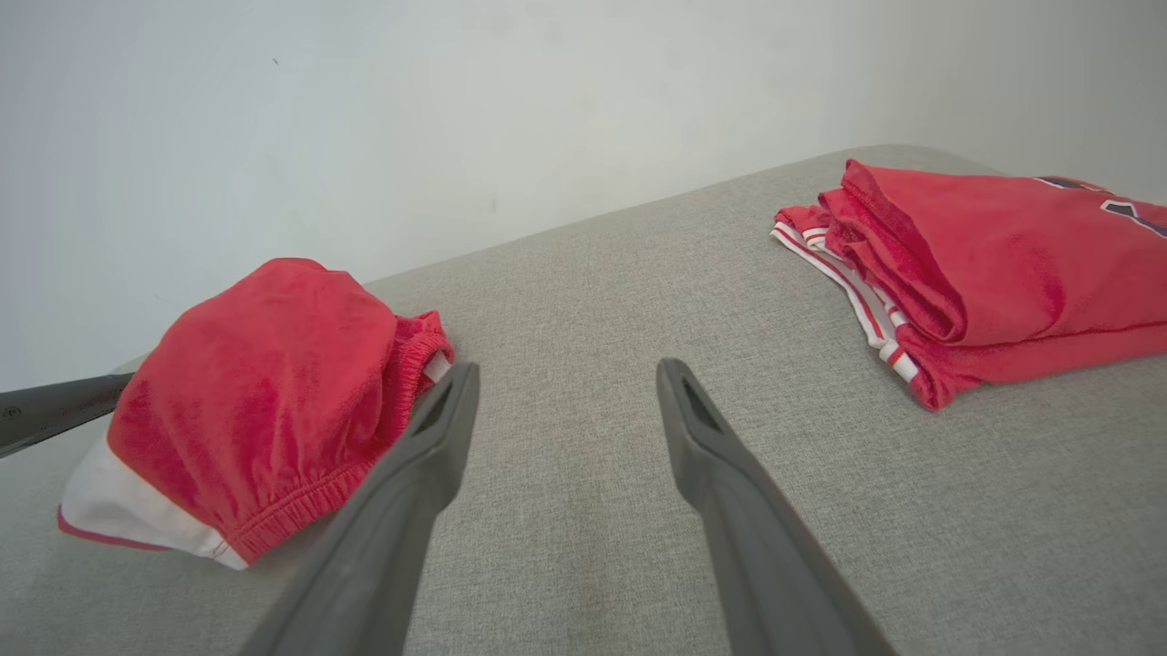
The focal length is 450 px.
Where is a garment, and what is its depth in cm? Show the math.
Position in the image: (265, 404)
Edges: (166, 548), (355, 281)
Apparent size = √((355 - 166)² + (548 - 281)²) = 327 px
True size ≈ 16.2 cm
Distance = focal length × true size / apparent size = 450 × 16.2 / 327 = 22.3 cm
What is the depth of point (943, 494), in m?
0.16
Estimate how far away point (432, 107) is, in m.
0.54
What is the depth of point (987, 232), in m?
0.21
